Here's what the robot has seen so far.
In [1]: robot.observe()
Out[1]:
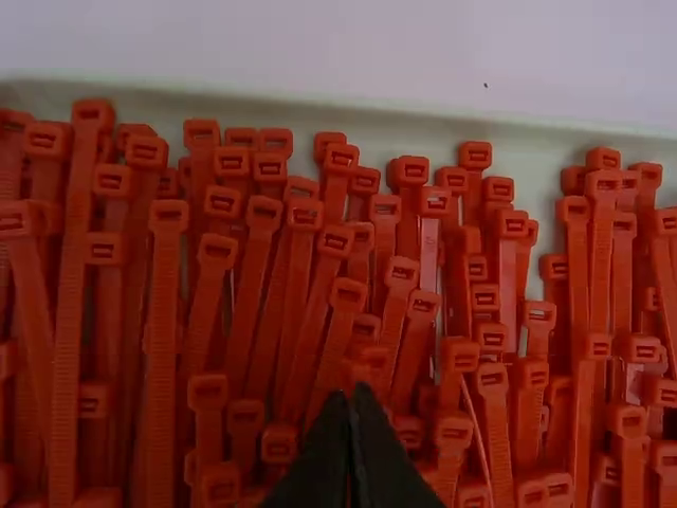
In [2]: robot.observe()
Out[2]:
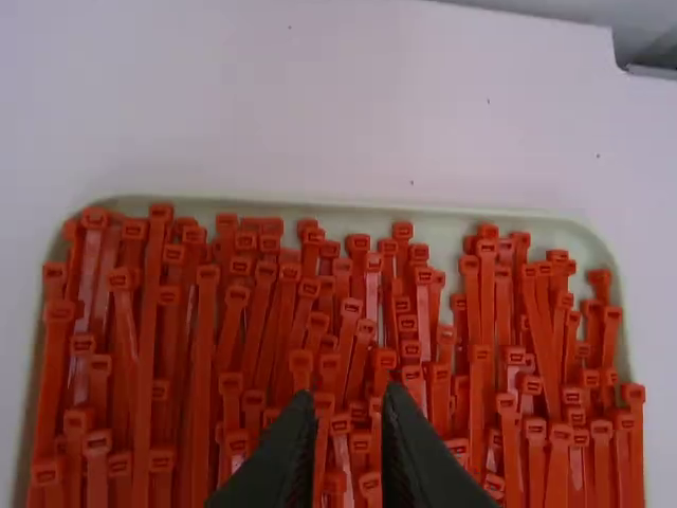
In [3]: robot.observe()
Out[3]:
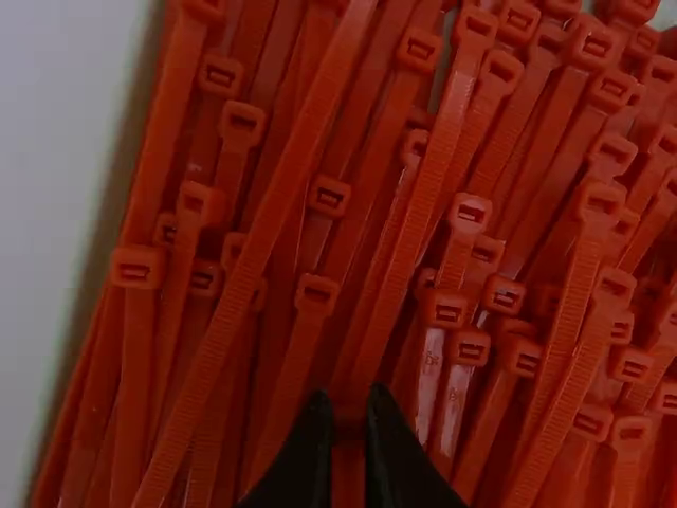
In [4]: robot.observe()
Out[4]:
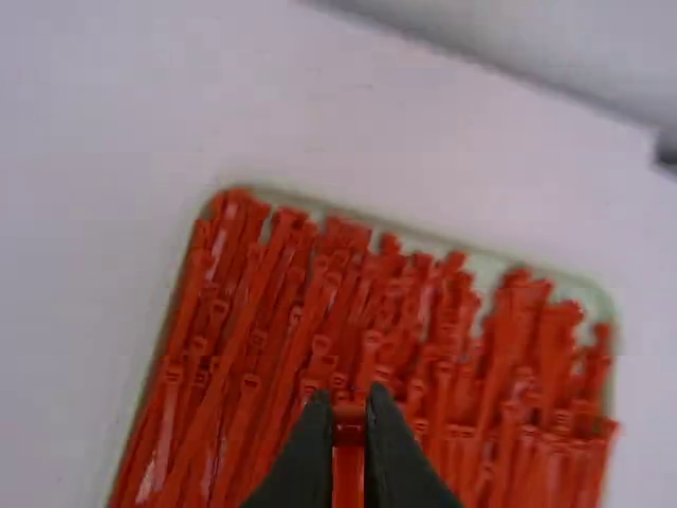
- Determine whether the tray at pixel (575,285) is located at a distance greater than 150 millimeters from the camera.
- Yes.
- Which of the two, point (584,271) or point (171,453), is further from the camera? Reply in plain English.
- Point (584,271) lies farther out.
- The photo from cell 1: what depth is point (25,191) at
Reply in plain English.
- Depth: 102 millimeters.
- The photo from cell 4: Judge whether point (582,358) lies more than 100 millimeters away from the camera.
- Yes.
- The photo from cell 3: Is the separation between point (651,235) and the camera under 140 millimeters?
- Yes.
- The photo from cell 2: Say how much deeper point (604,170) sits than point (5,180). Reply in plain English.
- That's about 59 millimeters.
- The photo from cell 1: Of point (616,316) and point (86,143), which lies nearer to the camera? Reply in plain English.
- Should be point (86,143).
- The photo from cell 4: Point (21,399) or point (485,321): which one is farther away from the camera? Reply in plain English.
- point (485,321)
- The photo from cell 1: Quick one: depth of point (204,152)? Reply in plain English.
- About 109 millimeters.
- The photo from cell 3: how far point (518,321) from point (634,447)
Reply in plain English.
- I get 41 millimeters.
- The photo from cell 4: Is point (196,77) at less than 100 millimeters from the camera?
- No.
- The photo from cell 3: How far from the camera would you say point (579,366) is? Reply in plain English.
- About 89 millimeters.
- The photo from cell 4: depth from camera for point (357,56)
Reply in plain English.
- That's 260 millimeters.
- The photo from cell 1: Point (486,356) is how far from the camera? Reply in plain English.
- Somewhere near 115 millimeters.
